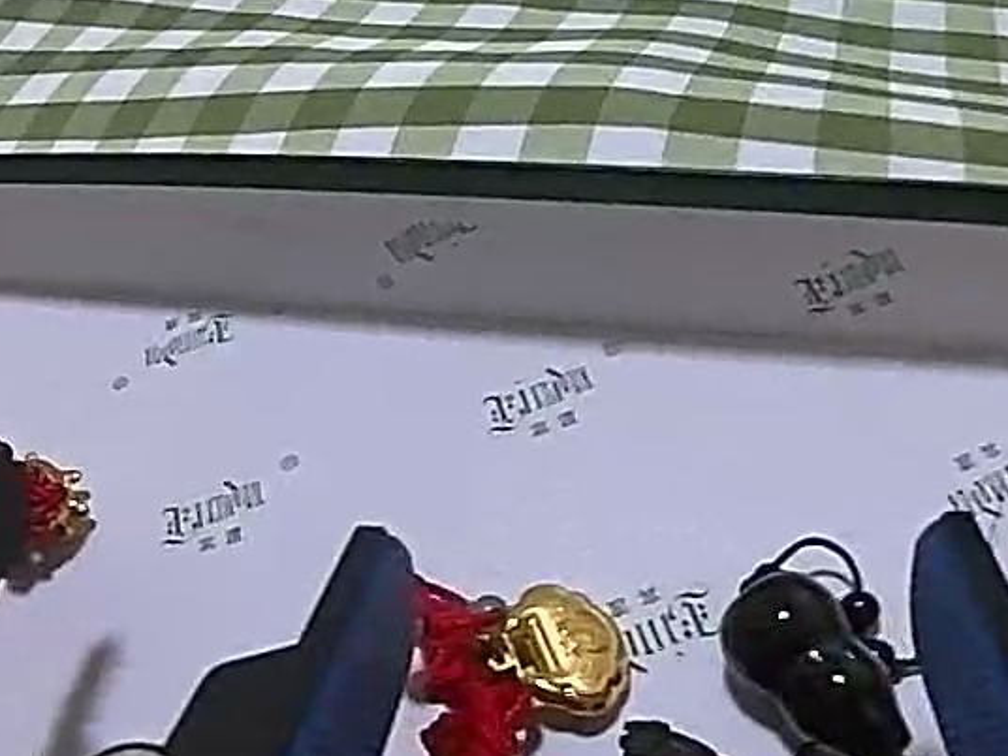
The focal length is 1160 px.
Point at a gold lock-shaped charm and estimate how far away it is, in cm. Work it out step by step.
Position in the image: (535, 670)
Edges: (516, 599), (619, 709)
Span in the image = √((619 − 516)² + (709 − 599)²) = 151 px
True span ≈ 2.1 cm
Depth = focal length × true span / span in the image = 1160 × 2.1 / 151 = 16.1 cm
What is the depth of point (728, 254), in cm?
18.7
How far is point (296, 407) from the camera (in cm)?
19.4
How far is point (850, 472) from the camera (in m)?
0.18
